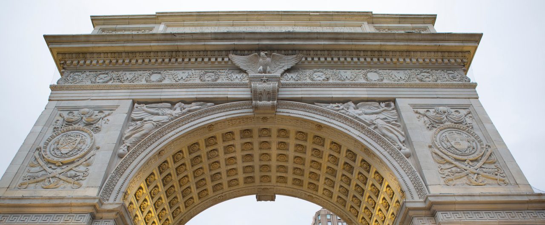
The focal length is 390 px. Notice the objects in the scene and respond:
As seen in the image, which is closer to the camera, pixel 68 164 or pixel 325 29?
pixel 68 164

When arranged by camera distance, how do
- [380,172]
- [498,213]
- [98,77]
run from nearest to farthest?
[498,213] → [380,172] → [98,77]

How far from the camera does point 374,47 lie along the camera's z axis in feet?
50.0

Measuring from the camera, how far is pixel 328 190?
1569 cm

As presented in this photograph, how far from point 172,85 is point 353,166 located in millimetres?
7119

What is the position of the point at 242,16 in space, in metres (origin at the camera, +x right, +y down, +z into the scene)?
(-1.43, -4.49, 18.33)

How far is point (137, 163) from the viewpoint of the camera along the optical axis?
38.9 feet

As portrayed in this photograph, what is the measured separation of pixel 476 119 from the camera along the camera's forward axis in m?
13.1

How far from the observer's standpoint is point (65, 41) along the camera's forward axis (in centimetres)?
1516

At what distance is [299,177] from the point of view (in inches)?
624

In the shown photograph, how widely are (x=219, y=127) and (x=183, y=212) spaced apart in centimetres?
415

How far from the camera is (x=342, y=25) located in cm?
1803

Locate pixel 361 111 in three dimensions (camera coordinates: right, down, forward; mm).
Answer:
(3019, -29, 13297)

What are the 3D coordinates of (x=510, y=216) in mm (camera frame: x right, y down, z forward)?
(6245, 2735, 10250)

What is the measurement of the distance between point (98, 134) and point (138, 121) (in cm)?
129

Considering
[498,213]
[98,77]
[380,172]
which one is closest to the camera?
[498,213]

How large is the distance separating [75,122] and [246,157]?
243 inches

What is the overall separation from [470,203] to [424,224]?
138cm

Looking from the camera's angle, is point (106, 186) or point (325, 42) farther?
point (325, 42)

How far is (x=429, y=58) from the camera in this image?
1527 cm

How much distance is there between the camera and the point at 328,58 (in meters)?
15.3

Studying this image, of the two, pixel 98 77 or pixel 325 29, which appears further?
pixel 325 29

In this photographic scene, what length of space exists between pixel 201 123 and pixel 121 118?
2636 millimetres
